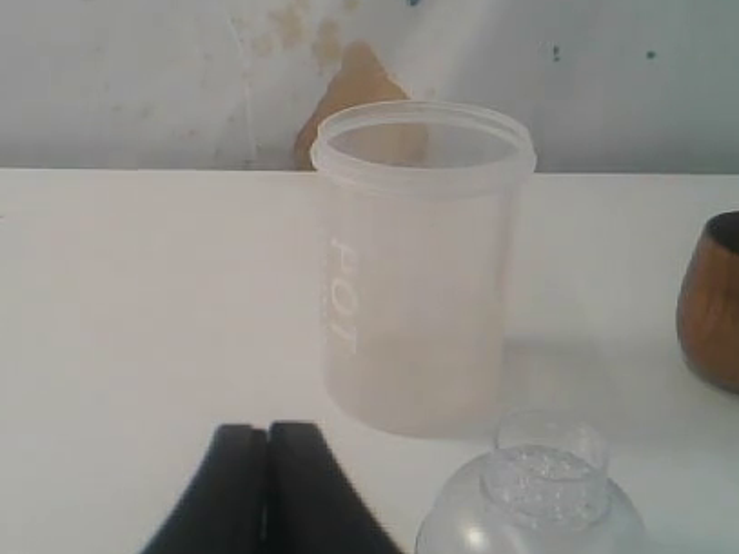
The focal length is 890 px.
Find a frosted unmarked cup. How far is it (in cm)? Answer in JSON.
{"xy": [422, 175], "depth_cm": 35.1}
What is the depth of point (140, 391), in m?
0.453
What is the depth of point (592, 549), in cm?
29.2
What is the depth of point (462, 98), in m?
0.699
